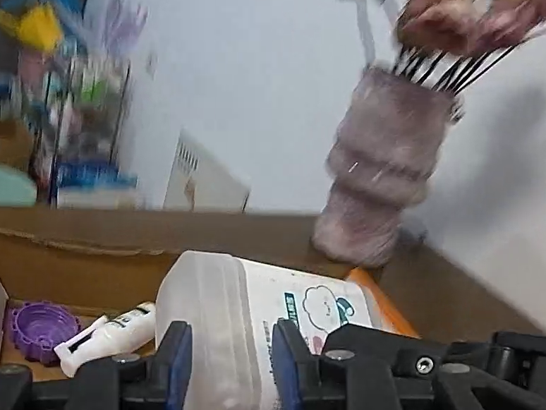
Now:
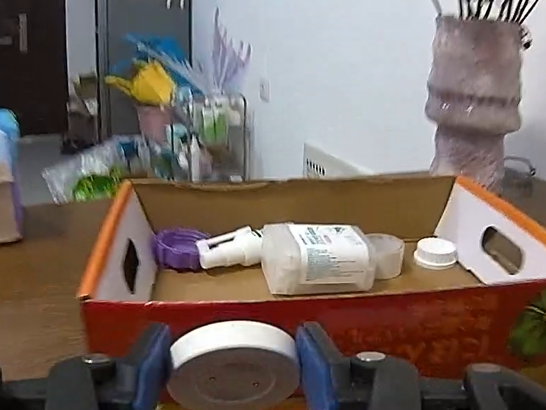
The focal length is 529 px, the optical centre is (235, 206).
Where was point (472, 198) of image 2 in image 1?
[367, 302]
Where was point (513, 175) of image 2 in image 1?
[403, 237]
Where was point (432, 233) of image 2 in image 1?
hidden
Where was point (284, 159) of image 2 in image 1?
[158, 138]
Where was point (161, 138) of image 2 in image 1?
[37, 87]
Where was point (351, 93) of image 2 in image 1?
[242, 92]
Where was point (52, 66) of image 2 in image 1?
out of view
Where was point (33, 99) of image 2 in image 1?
out of view
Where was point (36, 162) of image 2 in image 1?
out of view
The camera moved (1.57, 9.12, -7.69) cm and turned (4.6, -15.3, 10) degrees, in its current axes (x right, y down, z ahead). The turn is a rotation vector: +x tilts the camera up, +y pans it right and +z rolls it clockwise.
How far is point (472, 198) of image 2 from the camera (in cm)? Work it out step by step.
Match in image 1: (367, 302)
Lens distortion: too large to triangulate
Estimated depth ≈ 46.0 cm
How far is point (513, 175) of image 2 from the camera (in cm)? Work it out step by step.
Match in image 1: (403, 237)
Lens distortion: too large to triangulate
Estimated depth ≈ 75.8 cm
